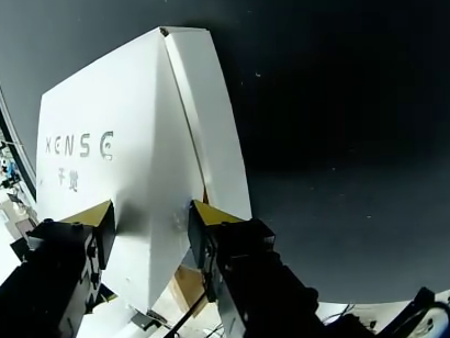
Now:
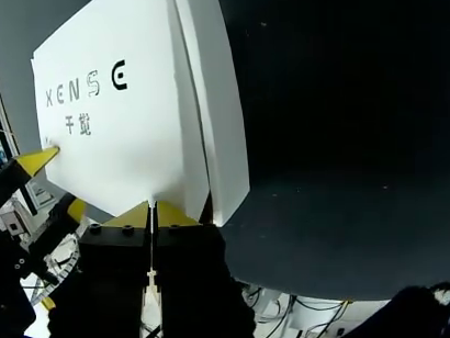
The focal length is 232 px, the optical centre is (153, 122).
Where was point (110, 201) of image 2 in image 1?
hidden
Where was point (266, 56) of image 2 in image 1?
[261, 104]
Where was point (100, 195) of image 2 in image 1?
hidden
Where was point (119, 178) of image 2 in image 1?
hidden
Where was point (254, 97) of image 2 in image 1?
[251, 139]
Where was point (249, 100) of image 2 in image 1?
[247, 142]
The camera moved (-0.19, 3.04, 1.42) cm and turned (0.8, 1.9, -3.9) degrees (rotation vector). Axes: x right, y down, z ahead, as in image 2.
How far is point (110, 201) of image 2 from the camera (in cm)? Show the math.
Same point in image 1: hidden, so can't triangulate
Depth by eye ≈ 13.8 cm
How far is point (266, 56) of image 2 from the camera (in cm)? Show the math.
Same point in image 1: (261, 104)
Lens distortion: too large to triangulate
Depth by eye ≈ 10.8 cm
